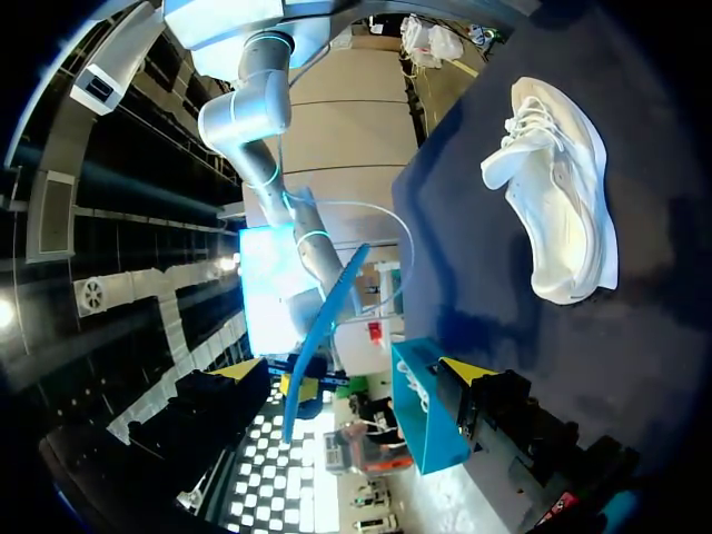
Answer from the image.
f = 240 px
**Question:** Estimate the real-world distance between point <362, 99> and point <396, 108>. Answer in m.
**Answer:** 0.38 metres

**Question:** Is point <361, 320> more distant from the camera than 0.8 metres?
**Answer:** Yes.

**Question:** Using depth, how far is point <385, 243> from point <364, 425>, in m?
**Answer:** The distance is about 1.88 metres.

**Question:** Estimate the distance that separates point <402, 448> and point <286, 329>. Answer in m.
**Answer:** approx 2.30 metres

